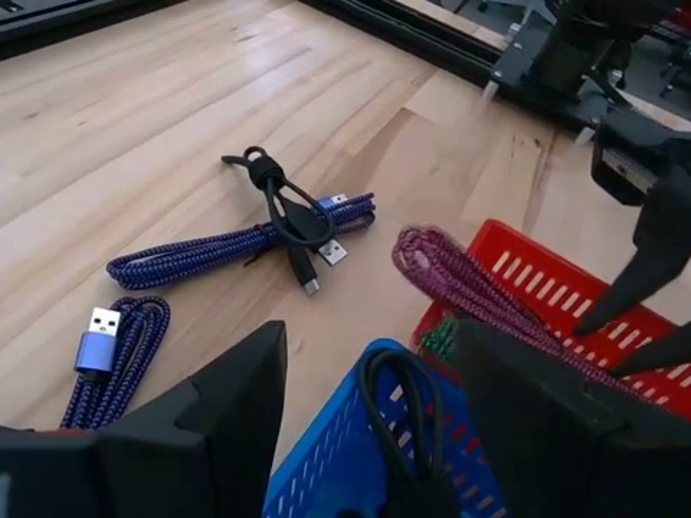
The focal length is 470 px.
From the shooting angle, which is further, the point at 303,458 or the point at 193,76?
the point at 193,76

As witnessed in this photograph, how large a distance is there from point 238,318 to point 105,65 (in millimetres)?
255

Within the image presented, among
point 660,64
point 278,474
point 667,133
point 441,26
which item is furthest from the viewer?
point 660,64

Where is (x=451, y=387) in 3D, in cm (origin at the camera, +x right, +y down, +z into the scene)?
(4.1, 5.1, 18.3)

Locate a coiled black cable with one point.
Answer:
(415, 419)

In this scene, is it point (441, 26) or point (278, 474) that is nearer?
point (278, 474)

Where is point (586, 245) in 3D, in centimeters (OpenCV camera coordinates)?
(18.9, -1.1, 36.9)

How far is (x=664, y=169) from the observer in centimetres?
23.1

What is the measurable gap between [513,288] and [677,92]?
12.720 ft

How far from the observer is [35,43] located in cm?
35.0

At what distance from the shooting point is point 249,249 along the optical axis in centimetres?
26.7

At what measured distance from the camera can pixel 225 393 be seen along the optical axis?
0.07 meters

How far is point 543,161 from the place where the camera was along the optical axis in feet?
1.44

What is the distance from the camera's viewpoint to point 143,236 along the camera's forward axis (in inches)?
10.33

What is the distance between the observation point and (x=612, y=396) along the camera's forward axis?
2.71 inches

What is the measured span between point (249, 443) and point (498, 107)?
490mm

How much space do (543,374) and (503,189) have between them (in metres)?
0.34

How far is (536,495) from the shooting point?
74 mm
